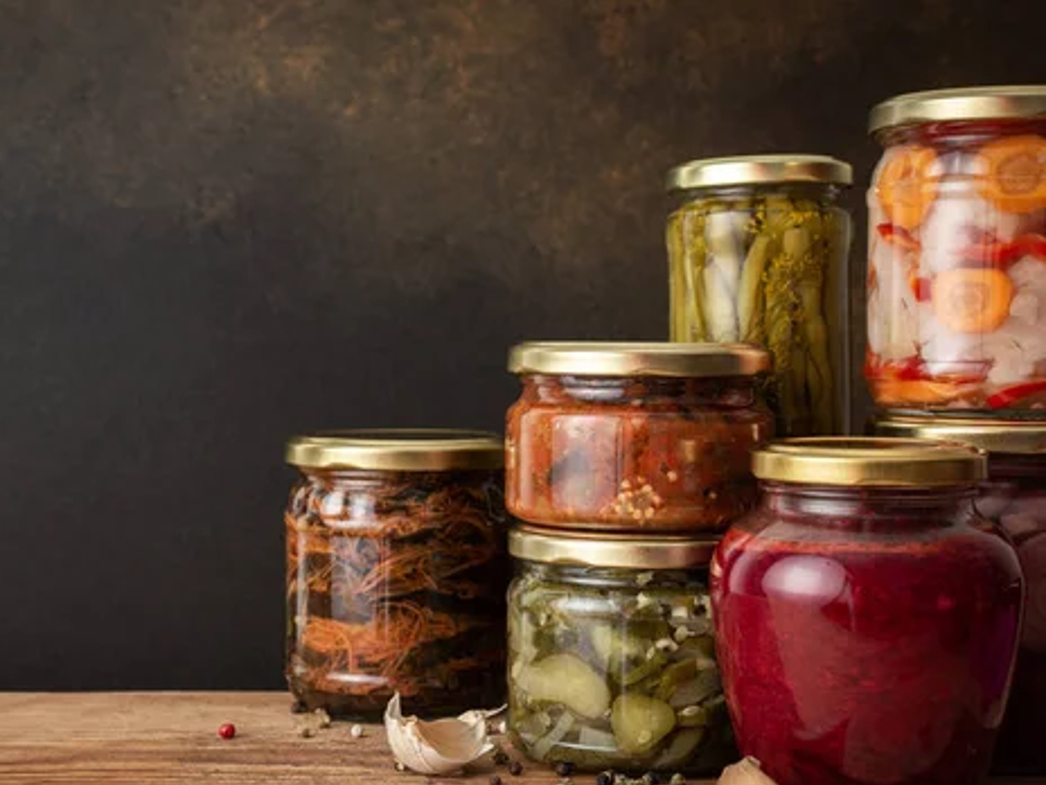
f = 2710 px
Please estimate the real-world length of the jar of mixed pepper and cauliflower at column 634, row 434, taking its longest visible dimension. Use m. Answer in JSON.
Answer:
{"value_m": 0.086}
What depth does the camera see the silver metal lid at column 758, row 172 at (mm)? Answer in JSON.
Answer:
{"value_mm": 912}
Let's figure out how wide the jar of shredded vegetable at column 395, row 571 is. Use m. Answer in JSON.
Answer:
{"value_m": 0.077}
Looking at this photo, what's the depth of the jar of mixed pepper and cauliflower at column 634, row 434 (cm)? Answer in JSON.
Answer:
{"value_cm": 86.8}
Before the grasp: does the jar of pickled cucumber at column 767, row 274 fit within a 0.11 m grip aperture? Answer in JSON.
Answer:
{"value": true}
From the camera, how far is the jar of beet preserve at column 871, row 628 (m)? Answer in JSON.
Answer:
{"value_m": 0.810}
